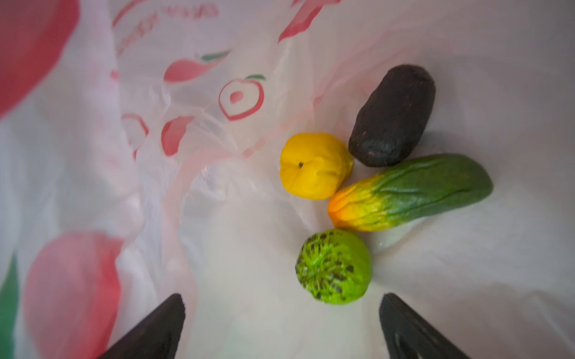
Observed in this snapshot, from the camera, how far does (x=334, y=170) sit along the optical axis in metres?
0.198

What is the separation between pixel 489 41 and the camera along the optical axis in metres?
0.158

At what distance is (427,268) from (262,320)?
25.6 cm

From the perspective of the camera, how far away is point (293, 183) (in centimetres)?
21.4

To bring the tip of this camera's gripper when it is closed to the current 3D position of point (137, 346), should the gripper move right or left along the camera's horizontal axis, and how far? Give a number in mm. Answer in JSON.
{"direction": "left", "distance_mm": 47}

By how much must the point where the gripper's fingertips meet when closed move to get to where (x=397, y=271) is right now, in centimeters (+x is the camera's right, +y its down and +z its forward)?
(10.9, 2.4, 9.7)

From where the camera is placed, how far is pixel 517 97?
0.477 feet

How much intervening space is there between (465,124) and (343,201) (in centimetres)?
11.4

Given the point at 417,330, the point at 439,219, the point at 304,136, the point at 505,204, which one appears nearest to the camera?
the point at 417,330

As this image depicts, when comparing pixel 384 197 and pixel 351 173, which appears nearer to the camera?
pixel 384 197

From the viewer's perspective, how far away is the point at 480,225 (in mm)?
154

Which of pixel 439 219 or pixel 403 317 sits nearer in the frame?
pixel 403 317

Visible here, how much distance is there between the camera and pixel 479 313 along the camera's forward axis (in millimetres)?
152

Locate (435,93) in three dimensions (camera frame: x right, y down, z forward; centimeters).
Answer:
(13.7, -7.8, 18.0)

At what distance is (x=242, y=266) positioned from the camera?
1.122ft

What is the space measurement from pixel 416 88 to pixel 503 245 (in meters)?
0.125

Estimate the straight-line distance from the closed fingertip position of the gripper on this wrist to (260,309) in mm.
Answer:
272

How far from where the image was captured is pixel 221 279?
358mm

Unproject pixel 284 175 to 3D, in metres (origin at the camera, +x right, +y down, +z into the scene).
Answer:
(0.002, -0.011, 0.225)

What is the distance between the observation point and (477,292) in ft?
0.502

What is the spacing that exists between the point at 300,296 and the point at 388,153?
204 mm

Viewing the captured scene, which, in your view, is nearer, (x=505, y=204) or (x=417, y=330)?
(x=417, y=330)

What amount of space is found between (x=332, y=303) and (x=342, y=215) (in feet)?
0.247

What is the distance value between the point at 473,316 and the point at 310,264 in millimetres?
128

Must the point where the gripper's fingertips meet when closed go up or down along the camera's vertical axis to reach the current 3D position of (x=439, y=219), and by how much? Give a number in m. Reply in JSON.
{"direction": "up", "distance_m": 0.025}

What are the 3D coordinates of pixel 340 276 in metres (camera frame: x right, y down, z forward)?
(0.050, 0.071, 0.173)

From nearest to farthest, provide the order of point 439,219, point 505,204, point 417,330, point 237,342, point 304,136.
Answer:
point 417,330 < point 505,204 < point 439,219 < point 304,136 < point 237,342
